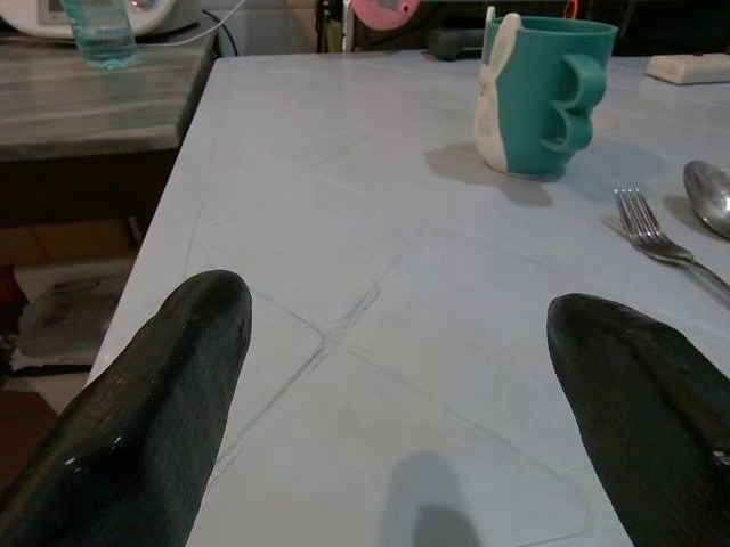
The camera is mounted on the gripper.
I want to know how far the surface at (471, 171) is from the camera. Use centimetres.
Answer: About 33.3 cm
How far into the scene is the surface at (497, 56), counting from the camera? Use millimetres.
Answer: About 289 mm
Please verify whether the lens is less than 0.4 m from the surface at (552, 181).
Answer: Yes
